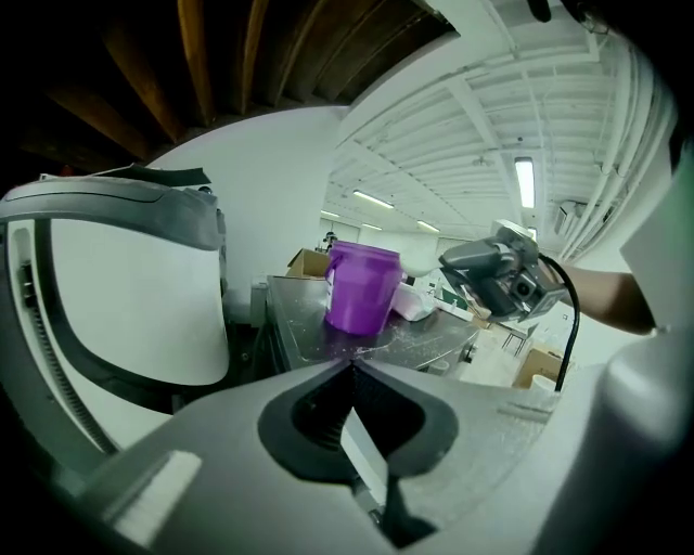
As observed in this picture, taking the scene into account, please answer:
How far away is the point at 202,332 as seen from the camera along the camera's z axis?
0.235 meters

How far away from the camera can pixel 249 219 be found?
121.3 centimetres

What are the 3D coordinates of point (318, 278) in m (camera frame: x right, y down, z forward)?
(-0.230, -0.011, 1.239)

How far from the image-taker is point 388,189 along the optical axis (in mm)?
3439

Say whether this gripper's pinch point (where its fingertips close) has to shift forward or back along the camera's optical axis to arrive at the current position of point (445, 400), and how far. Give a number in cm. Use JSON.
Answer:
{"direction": "back", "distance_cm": 5.4}

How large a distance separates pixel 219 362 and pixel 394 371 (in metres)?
0.380

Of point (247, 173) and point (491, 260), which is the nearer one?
point (491, 260)

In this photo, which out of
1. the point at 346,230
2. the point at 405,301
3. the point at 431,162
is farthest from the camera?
the point at 346,230

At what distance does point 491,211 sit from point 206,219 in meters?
4.572

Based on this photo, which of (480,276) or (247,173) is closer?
(480,276)

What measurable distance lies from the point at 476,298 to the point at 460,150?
2483mm

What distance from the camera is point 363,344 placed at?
10.67 inches

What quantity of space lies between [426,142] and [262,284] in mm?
2456

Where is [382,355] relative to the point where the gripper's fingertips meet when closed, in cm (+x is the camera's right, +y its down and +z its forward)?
(4.7, 6.9, 13.9)

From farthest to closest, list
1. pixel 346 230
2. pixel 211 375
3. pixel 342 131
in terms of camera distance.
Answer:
pixel 346 230, pixel 342 131, pixel 211 375

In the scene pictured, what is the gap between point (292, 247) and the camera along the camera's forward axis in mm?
1572

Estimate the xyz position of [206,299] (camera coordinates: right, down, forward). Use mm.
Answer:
(-267, 38, 251)

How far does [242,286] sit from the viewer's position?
4.475 feet

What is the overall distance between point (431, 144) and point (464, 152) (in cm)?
45.0

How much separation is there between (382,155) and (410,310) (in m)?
2.751

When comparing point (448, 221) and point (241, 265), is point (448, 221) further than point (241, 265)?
Yes

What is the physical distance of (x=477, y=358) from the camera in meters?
2.283

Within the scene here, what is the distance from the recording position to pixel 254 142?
0.977 m

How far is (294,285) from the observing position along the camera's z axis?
0.527 meters

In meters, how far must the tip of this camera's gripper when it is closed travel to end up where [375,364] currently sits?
0.016

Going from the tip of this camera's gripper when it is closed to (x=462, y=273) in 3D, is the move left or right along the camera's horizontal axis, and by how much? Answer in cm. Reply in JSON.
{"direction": "right", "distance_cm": 13.3}

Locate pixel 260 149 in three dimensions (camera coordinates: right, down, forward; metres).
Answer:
(-0.714, -1.069, 1.032)
